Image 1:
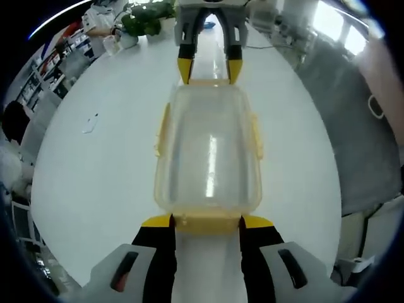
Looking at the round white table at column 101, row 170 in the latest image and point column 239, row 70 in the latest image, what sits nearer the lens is point column 239, row 70 in the latest image.
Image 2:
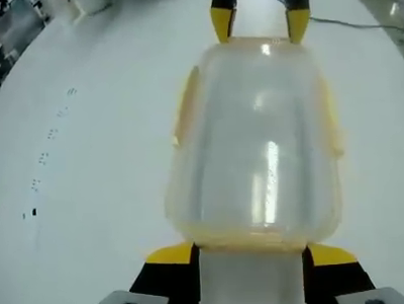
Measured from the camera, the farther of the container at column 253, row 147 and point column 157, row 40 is point column 157, row 40.
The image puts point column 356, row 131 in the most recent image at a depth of 19.4 centimeters.
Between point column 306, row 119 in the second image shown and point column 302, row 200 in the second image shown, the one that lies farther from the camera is point column 306, row 119 in the second image shown.
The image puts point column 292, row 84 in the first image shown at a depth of 27.7 centimeters.
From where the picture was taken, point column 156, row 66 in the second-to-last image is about 33.6 centimeters away.
